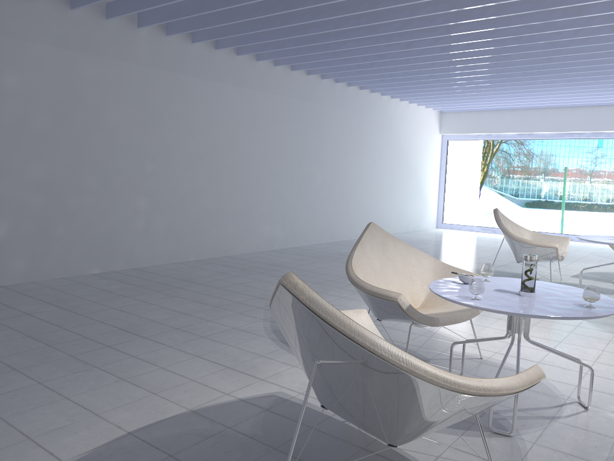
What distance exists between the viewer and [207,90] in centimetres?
617

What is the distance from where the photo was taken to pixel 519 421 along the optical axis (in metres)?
2.34

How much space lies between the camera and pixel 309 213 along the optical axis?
791cm

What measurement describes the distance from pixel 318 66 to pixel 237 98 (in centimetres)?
123

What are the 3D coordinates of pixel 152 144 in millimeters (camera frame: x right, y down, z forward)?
(-1640, -914, 5649)

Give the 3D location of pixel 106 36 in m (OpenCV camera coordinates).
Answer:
(-1.93, -1.86, 5.12)

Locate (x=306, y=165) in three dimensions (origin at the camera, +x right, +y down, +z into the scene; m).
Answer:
(0.00, -0.95, 7.76)

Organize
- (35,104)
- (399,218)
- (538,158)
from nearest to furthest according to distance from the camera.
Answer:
(35,104) < (399,218) < (538,158)

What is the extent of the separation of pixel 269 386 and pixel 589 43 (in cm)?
489

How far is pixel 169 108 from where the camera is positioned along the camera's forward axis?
577cm

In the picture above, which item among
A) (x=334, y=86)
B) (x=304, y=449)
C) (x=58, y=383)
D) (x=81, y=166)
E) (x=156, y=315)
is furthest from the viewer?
(x=334, y=86)

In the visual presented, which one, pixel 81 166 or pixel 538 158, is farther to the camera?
pixel 538 158

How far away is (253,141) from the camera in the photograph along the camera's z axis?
6.84 m

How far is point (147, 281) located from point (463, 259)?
13.8 feet

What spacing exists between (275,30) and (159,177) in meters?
1.99

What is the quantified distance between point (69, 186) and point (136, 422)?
3.39 metres

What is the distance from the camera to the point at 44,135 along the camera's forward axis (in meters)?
4.74

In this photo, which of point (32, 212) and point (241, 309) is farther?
point (32, 212)

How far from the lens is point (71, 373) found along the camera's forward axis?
106 inches

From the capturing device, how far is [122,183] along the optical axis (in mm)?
5410

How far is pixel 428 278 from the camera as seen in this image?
339 centimetres

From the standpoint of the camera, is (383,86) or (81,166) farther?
(383,86)

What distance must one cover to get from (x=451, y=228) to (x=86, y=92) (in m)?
8.26
